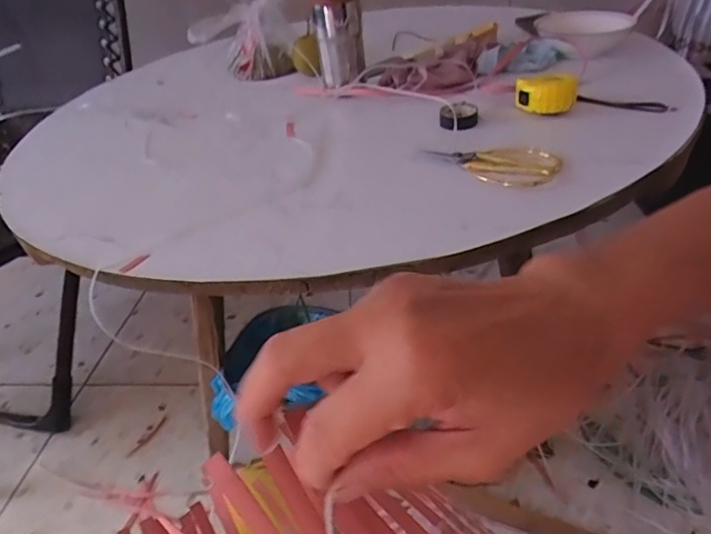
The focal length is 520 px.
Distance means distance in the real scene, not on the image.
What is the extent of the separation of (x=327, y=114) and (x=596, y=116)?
1.224 feet

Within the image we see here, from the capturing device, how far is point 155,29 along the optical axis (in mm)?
1840

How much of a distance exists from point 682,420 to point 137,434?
41.44 inches

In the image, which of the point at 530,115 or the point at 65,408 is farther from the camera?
the point at 65,408

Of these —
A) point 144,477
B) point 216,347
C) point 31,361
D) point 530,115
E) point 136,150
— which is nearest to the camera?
point 530,115

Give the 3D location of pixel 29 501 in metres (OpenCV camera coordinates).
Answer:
(-0.628, 0.451, 0.991)

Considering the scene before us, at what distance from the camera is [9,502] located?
99.6cm

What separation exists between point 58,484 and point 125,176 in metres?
0.695

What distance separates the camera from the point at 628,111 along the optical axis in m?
0.652

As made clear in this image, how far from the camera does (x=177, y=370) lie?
1206mm

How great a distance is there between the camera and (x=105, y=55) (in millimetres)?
1359

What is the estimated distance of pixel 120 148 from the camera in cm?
77.2

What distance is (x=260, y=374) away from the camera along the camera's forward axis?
0.621 feet

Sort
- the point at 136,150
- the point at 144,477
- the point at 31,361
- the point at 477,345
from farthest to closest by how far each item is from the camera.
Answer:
1. the point at 31,361
2. the point at 144,477
3. the point at 136,150
4. the point at 477,345

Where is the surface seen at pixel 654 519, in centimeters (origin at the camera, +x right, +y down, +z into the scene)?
(47.9, 40.6, 82.7)

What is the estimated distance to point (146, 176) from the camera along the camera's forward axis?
26.97 inches

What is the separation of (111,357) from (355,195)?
99.8cm

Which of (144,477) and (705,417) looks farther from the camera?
(144,477)

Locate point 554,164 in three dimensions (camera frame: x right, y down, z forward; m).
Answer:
(0.219, -0.113, 0.567)

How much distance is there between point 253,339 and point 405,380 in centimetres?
76.6

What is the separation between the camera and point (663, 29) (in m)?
1.473

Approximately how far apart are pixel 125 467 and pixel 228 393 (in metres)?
0.391

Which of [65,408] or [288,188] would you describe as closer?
[288,188]
